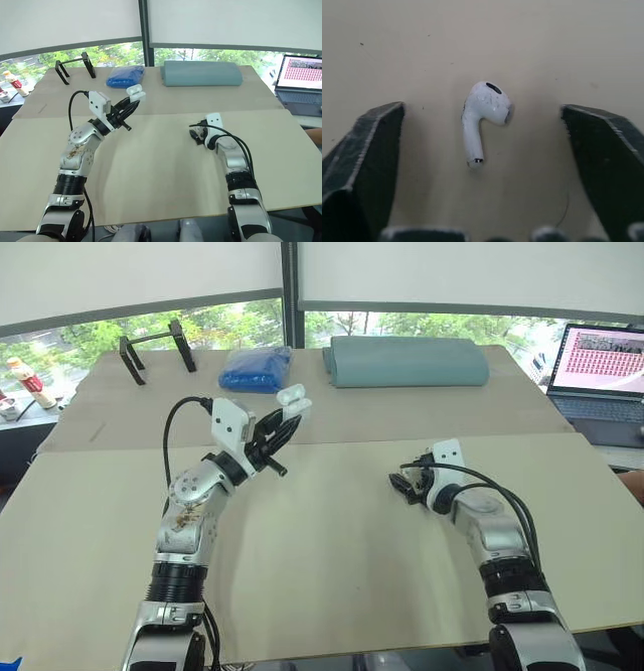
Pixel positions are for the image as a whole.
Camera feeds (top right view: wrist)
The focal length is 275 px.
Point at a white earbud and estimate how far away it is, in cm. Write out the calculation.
Position in the image: (484, 111)
Edges: (464, 145), (499, 88)
Size in the image = sqrt((499 - 464)^2 + (145 - 88)^2) = 67 px
Real size ≈ 2.4 cm
Distance from the camera = focal length * real size / size in the image = 275 * 2.4 / 67 = 9.9 cm
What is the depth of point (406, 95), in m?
0.108
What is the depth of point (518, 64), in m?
0.112
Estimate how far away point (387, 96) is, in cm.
10.8
